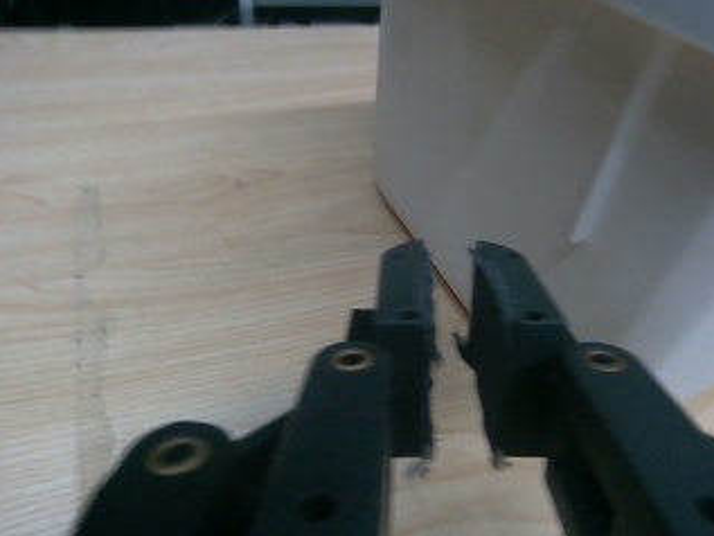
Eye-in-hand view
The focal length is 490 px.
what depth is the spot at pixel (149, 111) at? It's about 0.281 meters away.
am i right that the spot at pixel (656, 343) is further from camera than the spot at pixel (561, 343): yep
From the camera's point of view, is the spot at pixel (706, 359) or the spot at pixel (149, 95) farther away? That's the spot at pixel (149, 95).
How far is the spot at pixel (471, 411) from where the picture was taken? Close to 0.154 meters.
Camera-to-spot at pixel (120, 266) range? Roughly 0.193 meters from the viewpoint.
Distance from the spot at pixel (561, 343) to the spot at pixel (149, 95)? Roughly 0.289 meters.
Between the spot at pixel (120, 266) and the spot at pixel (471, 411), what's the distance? About 0.139 meters.
